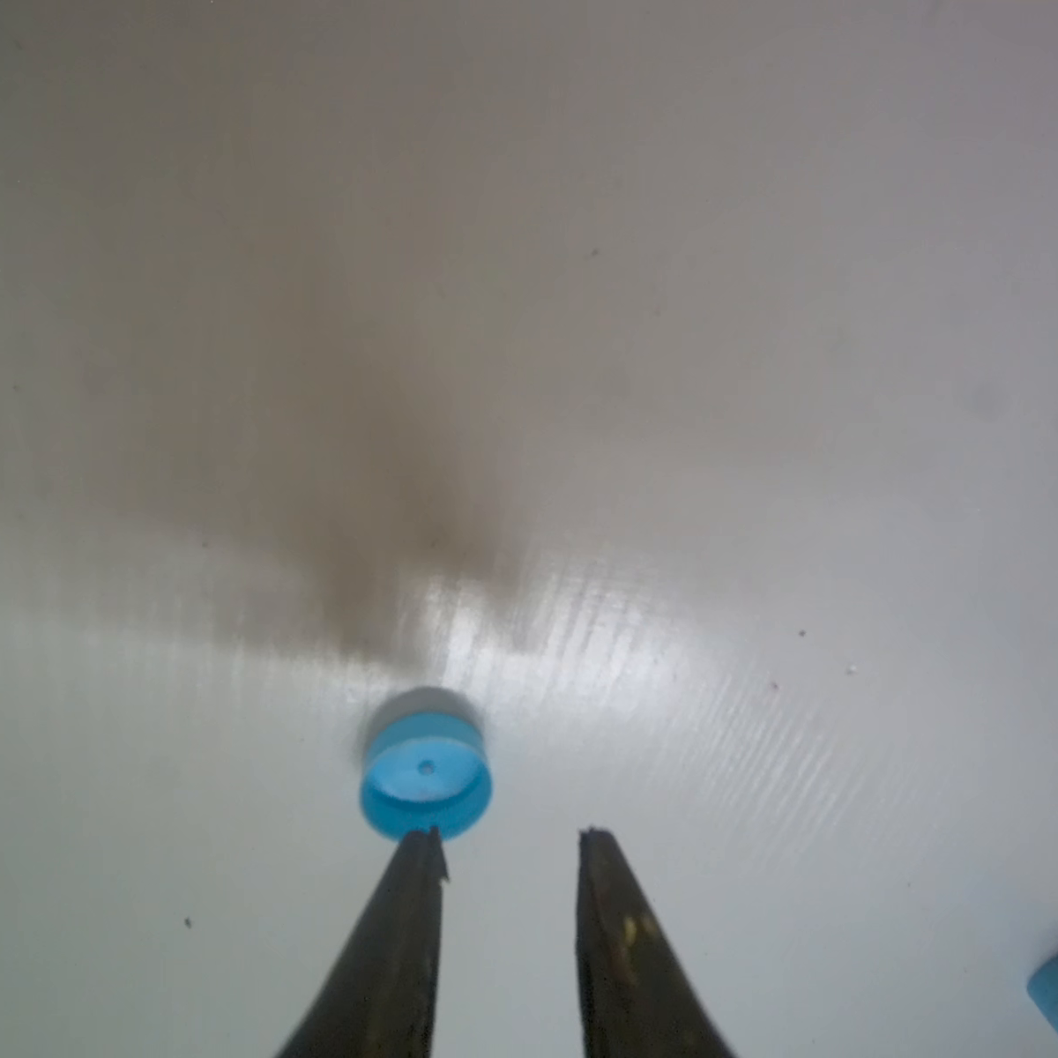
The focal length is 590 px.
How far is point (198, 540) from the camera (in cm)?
9.7
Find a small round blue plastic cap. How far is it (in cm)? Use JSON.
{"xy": [427, 787], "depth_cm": 12.1}
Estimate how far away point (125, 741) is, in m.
0.109
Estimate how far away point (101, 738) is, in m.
0.108
